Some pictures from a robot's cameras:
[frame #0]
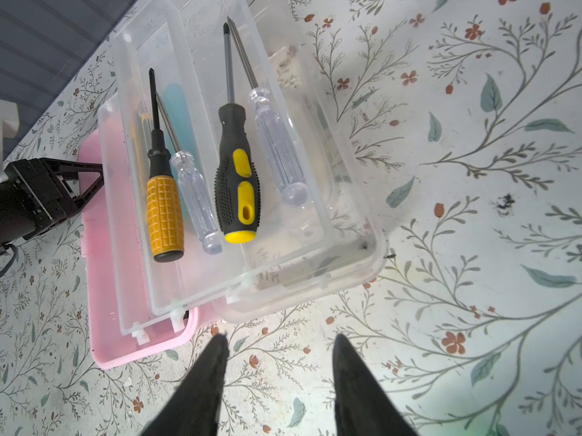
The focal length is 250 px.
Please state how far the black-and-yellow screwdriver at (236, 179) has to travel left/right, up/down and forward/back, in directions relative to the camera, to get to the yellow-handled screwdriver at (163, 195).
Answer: 5 cm left, 1 cm down and 3 cm forward
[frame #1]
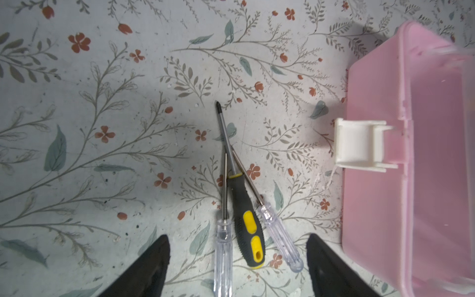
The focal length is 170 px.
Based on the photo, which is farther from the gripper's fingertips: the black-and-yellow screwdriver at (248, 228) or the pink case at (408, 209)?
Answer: The pink case
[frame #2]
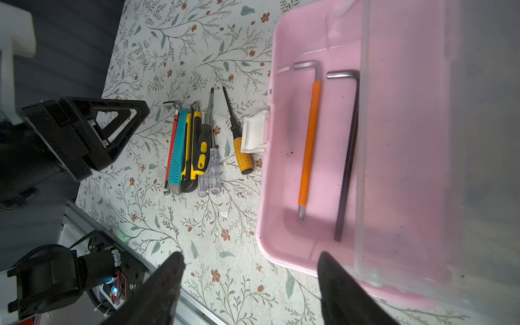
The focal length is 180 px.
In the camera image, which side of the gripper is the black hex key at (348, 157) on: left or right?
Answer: Right
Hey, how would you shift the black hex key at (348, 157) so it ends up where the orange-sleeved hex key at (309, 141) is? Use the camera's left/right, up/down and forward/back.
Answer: 4 cm left, 2 cm up and 2 cm forward
